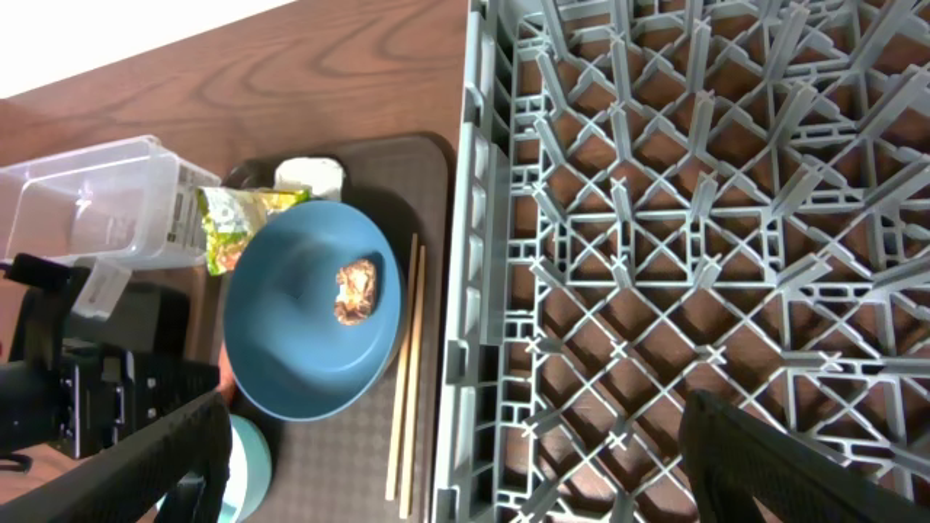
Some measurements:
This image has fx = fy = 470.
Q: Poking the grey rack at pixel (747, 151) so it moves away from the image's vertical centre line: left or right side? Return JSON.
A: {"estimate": "left"}
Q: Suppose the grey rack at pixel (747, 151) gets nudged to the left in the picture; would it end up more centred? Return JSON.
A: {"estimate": "yes"}
